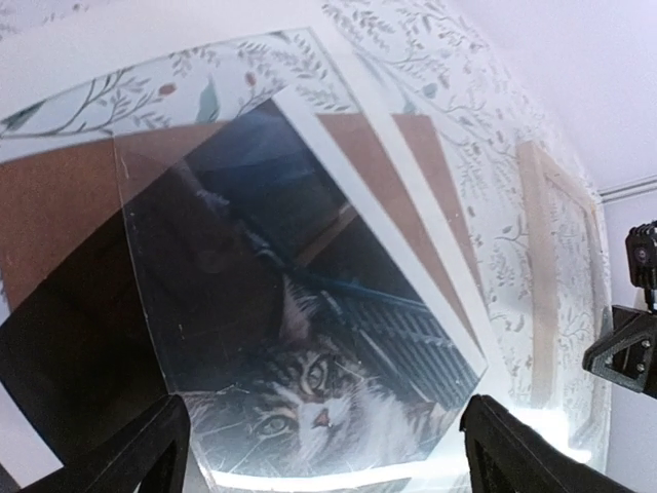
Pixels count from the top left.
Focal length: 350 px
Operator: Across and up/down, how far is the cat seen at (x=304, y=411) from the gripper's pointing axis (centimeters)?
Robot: 1.1 to the left, then 6.4 down
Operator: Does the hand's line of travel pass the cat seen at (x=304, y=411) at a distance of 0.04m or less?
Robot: no
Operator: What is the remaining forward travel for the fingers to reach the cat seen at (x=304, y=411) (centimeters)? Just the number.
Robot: 5.1
